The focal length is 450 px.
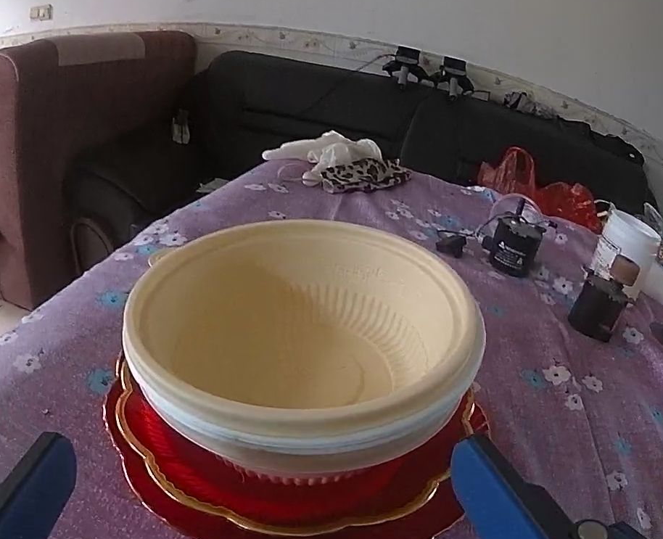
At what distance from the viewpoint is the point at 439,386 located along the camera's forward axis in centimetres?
14.0

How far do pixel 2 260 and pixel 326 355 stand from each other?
147.1 centimetres

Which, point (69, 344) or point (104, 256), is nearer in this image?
point (69, 344)

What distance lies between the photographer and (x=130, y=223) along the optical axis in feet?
4.072

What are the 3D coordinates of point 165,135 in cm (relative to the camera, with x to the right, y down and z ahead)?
(-59.6, -50.7, 152.0)

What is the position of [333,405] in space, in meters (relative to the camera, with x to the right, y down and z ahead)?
(0.002, 0.064, 0.206)

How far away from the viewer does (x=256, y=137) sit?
158.7cm

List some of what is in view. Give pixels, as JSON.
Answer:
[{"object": "white jar", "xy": [626, 249]}]

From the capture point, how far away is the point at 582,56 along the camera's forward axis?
1.458 metres

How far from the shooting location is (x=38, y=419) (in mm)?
207

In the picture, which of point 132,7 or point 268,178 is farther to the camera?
point 132,7

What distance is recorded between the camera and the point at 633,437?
0.304m

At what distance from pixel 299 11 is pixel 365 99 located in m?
0.524

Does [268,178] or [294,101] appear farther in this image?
[294,101]

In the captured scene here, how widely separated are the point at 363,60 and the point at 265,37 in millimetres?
421

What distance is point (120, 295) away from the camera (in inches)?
12.68

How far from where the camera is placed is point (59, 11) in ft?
5.747

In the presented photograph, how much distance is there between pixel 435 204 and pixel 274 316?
48.9 cm
